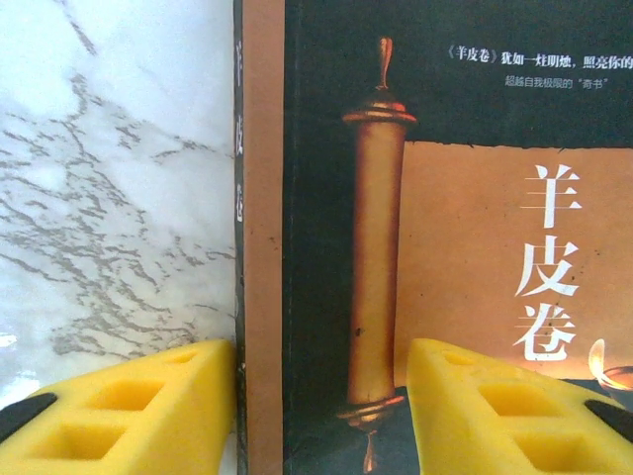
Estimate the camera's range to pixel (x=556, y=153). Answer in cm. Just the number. 8.9
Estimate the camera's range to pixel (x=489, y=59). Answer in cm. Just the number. 8.2
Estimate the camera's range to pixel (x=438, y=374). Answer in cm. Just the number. 7.3
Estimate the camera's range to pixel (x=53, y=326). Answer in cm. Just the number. 7.6
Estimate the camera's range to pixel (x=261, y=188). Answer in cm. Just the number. 7.4
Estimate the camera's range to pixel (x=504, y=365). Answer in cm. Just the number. 7.5
